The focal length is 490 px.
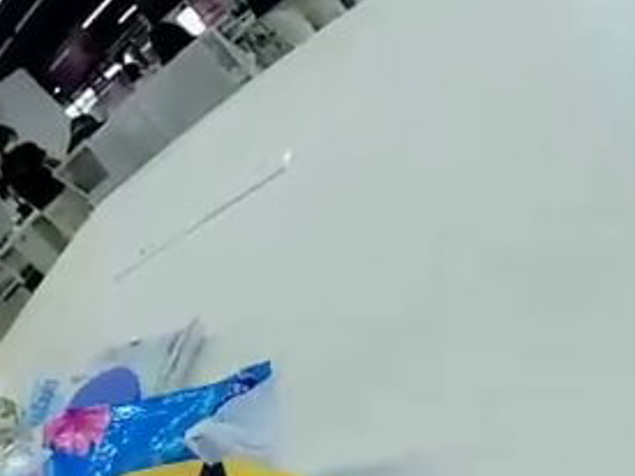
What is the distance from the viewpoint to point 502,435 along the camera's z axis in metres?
0.16

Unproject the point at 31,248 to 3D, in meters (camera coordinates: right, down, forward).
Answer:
(-2.528, 0.086, 3.788)

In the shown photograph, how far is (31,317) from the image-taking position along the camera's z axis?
31.09 inches

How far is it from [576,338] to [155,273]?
17.29 inches

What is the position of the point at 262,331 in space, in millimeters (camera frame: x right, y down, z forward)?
(-34, 59, 302)

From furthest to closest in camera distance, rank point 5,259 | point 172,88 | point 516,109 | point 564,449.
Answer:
1. point 5,259
2. point 172,88
3. point 516,109
4. point 564,449

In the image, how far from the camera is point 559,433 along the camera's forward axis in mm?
142

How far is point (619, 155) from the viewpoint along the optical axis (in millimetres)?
209

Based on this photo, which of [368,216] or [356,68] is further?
[356,68]

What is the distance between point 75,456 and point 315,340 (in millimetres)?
140

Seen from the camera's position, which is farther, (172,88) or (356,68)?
(172,88)

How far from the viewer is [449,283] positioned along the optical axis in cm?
23.1

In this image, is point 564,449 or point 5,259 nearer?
point 564,449

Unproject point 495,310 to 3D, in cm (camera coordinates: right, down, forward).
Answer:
(7.8, 3.0, 20.0)

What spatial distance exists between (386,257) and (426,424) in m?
0.12

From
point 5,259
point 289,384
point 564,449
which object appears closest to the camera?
point 564,449

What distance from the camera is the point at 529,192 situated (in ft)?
0.78

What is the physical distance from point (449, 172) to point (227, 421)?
8.34 inches

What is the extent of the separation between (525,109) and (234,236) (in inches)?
10.85

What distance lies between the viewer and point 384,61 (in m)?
0.54

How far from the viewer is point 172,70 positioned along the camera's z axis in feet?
3.85

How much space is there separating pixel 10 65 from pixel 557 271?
5.88 metres

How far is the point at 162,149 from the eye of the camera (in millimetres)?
1215
